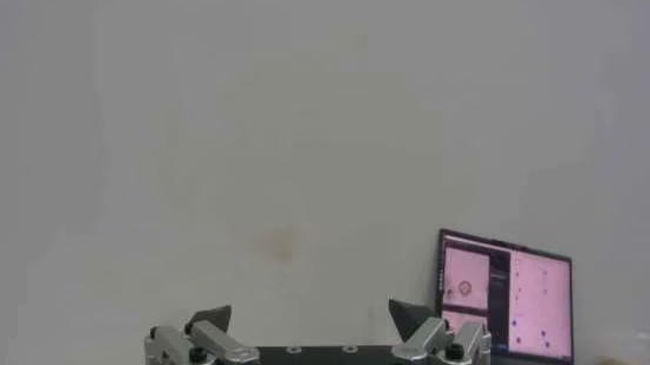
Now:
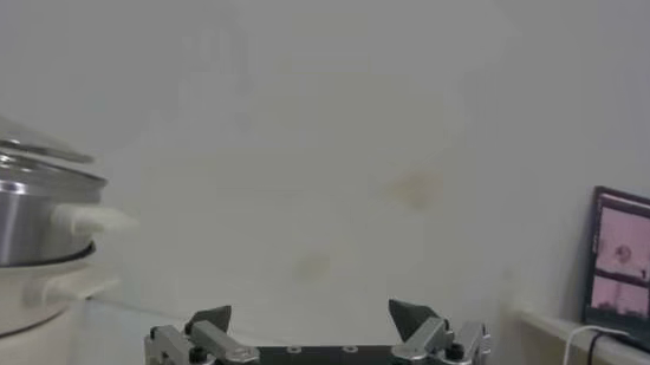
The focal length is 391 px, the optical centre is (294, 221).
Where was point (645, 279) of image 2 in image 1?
[483, 309]
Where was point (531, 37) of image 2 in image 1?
[374, 99]
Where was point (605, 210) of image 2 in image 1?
[449, 250]
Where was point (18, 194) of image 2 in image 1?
out of view
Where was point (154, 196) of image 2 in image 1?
[0, 263]
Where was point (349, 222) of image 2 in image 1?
[213, 277]
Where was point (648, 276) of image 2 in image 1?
[485, 306]
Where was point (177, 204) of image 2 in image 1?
[28, 270]
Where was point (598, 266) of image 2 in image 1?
[444, 301]
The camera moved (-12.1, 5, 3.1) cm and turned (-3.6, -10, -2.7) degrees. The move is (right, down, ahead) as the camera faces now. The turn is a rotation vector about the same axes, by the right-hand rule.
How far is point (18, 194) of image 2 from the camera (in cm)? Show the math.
Same point in image 1: out of view, so can't triangulate
Estimated depth ≈ 28.5 cm
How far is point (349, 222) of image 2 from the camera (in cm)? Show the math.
Same point in image 1: (213, 277)
Lens distortion: small
Without the rotation = (213, 277) rotated by (3.6, 10, 2.7) degrees = (281, 249)
Shift in x = 281 - 349 = -68 px
Pixels from centre = 281 - 294 = -13 px
Depth = (focal length · move right - pixels from centre · move ahead) / shift = (391 · (-12.1) - (-13) · 3.1) / (-68) = (-4731.1 - (-40.3)) / (-68) = -4690.8 / (-68) = 69.0 cm
